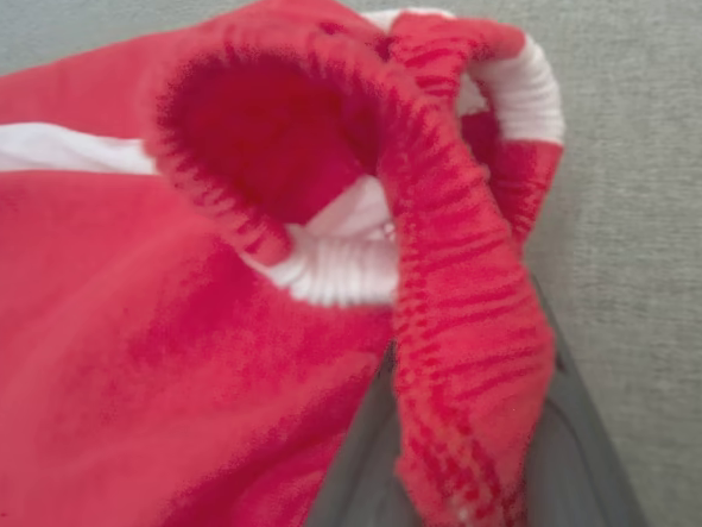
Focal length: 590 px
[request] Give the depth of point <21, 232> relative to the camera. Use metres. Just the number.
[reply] 0.162
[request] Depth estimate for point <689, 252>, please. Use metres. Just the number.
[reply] 0.092
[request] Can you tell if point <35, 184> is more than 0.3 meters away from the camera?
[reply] no
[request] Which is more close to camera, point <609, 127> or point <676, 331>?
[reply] point <676, 331>
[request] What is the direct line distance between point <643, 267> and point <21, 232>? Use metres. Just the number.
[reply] 0.145
